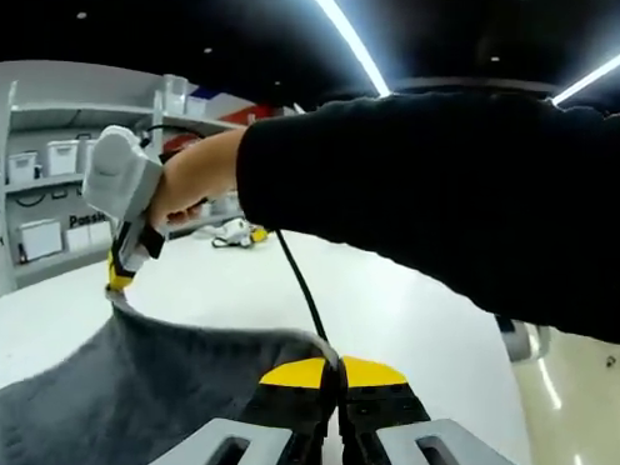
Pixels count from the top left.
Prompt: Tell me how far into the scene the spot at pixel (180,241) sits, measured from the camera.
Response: It's 109.3 centimetres away.

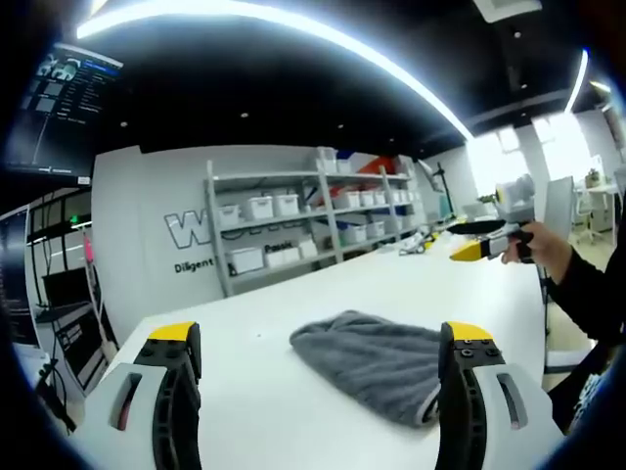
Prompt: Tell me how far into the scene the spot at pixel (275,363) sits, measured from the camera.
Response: It's 34.7 centimetres away.

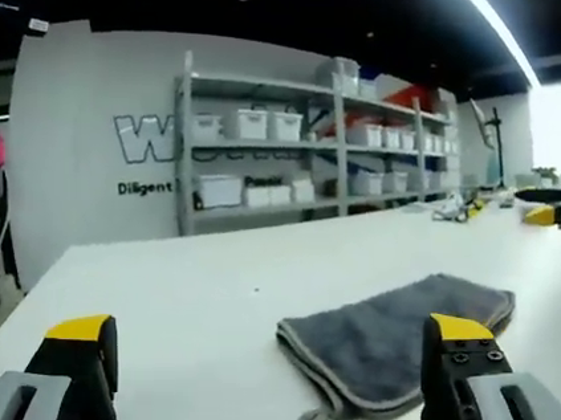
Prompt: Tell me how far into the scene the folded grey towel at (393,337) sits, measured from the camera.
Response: It's 28.5 centimetres away.

